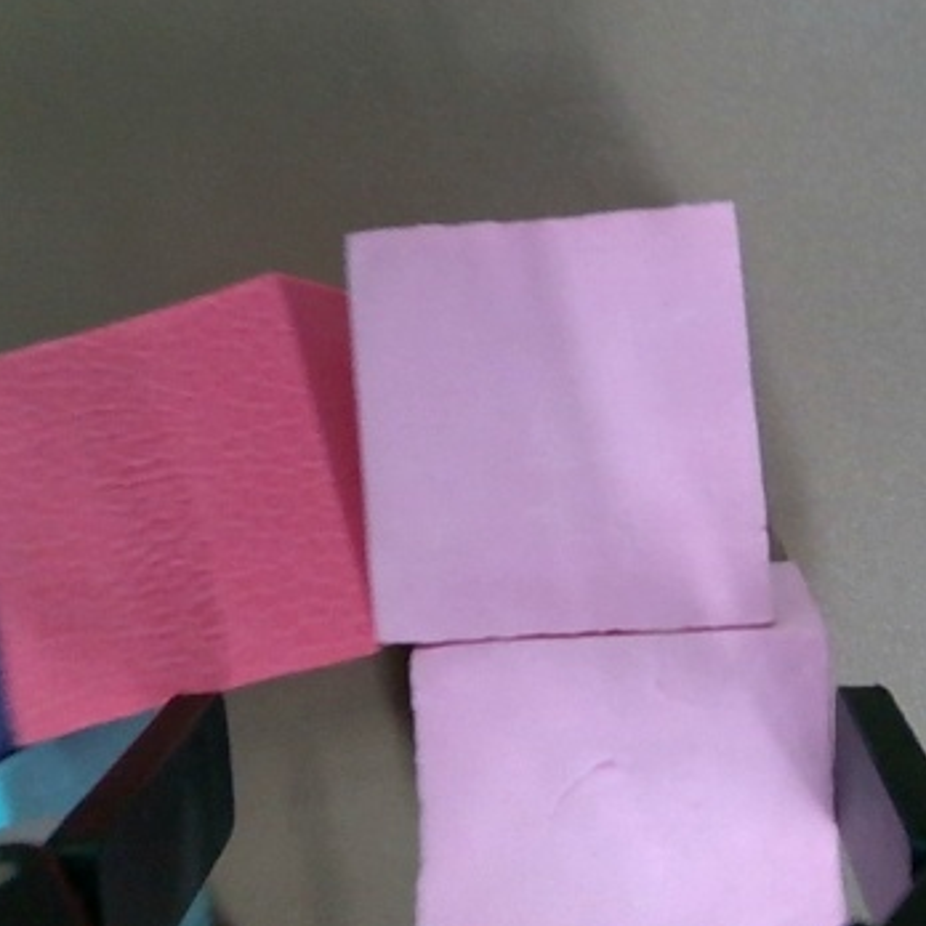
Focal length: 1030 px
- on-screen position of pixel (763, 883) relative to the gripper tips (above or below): Below.
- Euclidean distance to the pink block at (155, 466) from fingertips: 2.7 inches.
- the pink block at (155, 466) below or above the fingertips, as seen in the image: Above.
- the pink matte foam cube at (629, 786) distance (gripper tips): 0.9 inches.
